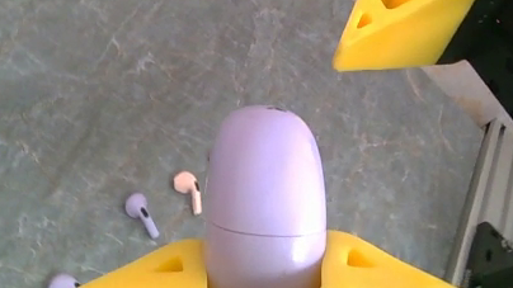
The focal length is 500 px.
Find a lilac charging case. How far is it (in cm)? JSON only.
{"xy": [264, 206], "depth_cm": 7.5}
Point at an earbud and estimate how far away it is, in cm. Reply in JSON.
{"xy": [137, 203], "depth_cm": 33.8}
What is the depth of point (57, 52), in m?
0.383
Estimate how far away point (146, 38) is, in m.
0.440
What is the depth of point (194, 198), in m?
0.367
